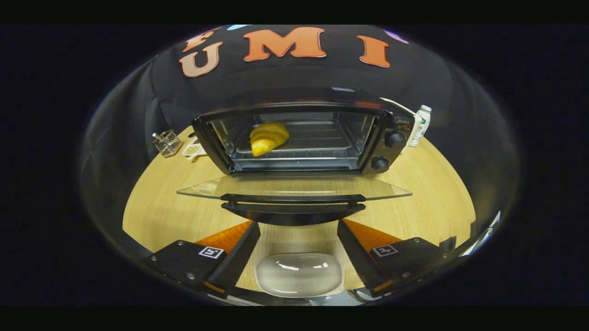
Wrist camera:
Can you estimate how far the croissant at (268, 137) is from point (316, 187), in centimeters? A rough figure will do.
Point (316, 187) and the croissant at (268, 137) are 16 centimeters apart.
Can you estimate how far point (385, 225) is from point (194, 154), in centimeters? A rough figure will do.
Point (194, 154) and point (385, 225) are 58 centimeters apart.
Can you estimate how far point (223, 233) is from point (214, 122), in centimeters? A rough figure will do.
Point (214, 122) and point (223, 233) are 22 centimeters apart.
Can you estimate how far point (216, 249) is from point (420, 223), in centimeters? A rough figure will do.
Point (420, 223) and point (216, 249) are 37 centimeters apart.
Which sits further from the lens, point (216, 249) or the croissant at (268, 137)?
Seen from the camera, of the croissant at (268, 137) and point (216, 249) the further one is the croissant at (268, 137).
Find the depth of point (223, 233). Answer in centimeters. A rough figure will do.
Point (223, 233) lies at roughly 11 centimeters from the camera.
